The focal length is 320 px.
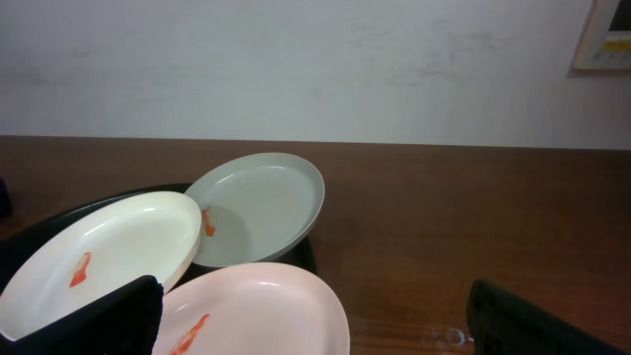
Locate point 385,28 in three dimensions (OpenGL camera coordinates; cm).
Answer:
(12.4, 25.0, -53.7)

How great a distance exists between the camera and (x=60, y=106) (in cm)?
67.8

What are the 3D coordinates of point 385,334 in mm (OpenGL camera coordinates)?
(60, -132, -265)

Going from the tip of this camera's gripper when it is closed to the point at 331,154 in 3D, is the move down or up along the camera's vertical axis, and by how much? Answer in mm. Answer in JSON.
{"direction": "up", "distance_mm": 75}

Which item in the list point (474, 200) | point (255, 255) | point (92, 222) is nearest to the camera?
point (255, 255)

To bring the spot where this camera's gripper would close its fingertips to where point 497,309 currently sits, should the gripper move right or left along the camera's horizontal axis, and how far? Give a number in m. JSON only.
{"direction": "right", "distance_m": 0.047}

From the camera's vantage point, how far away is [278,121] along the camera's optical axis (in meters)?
0.640

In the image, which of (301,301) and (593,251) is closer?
(301,301)

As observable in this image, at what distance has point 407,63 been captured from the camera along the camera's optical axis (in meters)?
0.560

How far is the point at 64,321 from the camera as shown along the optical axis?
65 mm

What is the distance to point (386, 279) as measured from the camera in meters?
0.316

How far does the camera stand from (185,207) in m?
0.384

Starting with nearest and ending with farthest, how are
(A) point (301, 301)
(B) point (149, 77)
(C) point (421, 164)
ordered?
(A) point (301, 301), (C) point (421, 164), (B) point (149, 77)

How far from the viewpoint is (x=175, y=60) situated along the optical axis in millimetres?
604

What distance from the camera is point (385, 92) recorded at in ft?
1.929

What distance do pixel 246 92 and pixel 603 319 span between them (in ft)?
1.920

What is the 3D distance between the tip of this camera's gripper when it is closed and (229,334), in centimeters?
20.4

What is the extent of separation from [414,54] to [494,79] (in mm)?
147

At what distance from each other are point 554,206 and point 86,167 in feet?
2.425

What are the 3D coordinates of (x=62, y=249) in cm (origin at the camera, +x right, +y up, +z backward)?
(-27.3, -8.0, -34.6)

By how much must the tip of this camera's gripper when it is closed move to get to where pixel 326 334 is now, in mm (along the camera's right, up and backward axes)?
(11, -86, -148)

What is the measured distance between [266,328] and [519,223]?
1.060 feet

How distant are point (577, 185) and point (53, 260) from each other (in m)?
0.672

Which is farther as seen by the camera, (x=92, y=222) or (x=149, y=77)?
(x=149, y=77)

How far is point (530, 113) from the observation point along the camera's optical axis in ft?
1.883

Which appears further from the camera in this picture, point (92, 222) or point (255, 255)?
point (92, 222)

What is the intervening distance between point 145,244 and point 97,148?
0.390 metres
